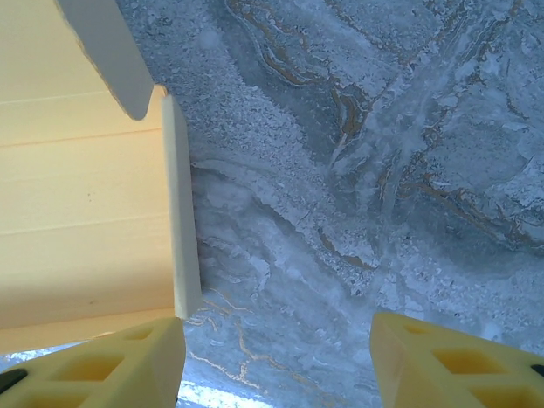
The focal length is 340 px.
Let me know the depth of the surface at <342, 162>. -> 19.8 cm
What's the distance to the surface at <317, 120> from the camera position? -> 19.8 cm
Please give distance of the surface at <317, 120> from the surface at <147, 42>. -> 10.9 cm
